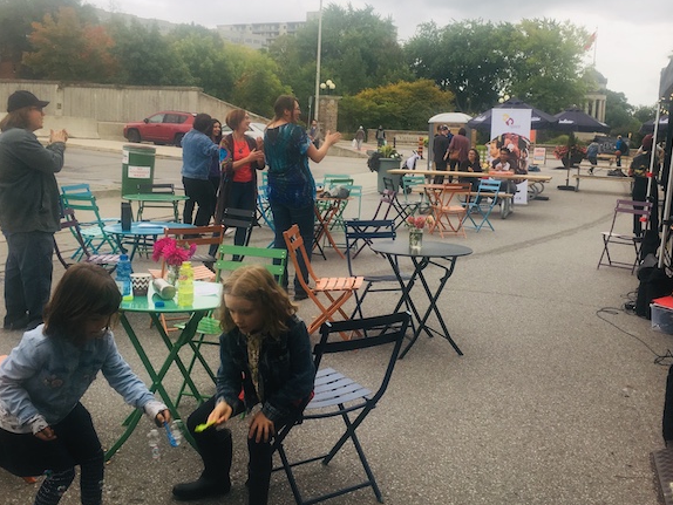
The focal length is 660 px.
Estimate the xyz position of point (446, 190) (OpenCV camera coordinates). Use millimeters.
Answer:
(1903, -1079, 11347)

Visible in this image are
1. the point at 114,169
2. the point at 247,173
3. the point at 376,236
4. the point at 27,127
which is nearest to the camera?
the point at 27,127

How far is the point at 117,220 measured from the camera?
787 centimetres

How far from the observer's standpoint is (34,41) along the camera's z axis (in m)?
38.7

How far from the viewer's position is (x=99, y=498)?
2785 mm

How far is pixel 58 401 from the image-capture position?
2667 millimetres

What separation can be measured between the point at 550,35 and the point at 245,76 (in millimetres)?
27543

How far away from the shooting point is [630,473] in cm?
339

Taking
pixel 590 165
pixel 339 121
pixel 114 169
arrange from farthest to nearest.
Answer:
pixel 339 121, pixel 590 165, pixel 114 169

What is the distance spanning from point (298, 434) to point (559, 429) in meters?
1.52

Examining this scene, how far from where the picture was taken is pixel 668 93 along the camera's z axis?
7847 mm

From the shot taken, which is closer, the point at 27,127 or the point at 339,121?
the point at 27,127

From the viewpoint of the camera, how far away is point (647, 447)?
3677mm

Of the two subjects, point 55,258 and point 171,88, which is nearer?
point 55,258

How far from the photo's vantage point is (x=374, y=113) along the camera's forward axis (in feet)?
162

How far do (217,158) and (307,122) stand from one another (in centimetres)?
4058

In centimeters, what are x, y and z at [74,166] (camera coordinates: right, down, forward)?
(-723, -239, 1864)

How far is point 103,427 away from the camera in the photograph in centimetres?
379

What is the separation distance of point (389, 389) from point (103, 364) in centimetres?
211

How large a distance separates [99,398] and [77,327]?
67.9 inches

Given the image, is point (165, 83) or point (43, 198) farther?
point (165, 83)

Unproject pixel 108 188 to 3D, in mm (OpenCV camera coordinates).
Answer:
(-4573, -1310, 13543)

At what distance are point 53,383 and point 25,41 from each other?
44.8m
